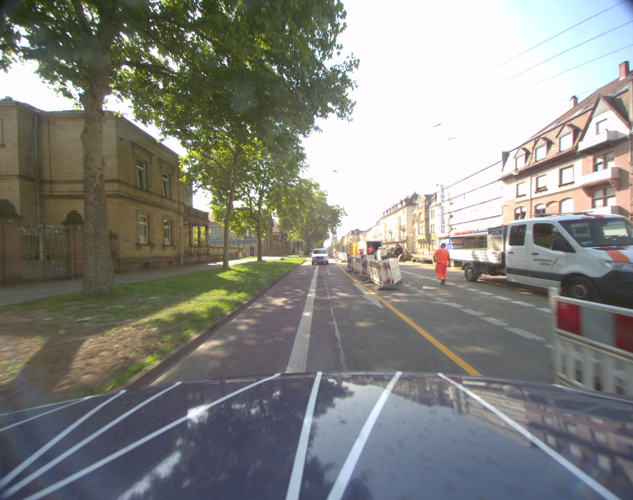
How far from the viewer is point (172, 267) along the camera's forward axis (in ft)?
63.1

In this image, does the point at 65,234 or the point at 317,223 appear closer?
the point at 65,234

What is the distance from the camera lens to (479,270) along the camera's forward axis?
354 inches

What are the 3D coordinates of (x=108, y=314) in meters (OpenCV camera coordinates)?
(-5.07, 1.58, 5.75)

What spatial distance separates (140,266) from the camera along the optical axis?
1598 centimetres

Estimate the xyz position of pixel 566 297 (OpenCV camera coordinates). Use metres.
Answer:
(6.12, 1.18, 5.62)

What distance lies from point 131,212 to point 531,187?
4356 cm

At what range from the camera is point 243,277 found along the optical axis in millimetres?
13098

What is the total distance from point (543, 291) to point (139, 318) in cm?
1033

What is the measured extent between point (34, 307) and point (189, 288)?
3.88 metres

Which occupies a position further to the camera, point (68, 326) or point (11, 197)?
point (11, 197)

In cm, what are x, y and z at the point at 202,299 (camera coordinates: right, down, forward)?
(-368, 159, 757)

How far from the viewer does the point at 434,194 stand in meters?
64.0

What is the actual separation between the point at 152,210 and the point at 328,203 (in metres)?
45.8

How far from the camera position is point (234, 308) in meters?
6.57

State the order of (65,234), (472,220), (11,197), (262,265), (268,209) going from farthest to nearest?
(472,220) > (268,209) > (262,265) > (11,197) > (65,234)

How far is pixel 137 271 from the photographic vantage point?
15.7 metres

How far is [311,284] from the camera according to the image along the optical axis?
1179cm

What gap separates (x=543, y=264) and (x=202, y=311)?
30.2 ft

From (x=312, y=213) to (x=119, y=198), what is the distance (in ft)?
148

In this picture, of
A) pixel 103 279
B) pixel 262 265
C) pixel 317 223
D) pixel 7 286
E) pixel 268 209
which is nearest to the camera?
pixel 103 279

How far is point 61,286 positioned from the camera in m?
10.2

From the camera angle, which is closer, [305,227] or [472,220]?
[472,220]
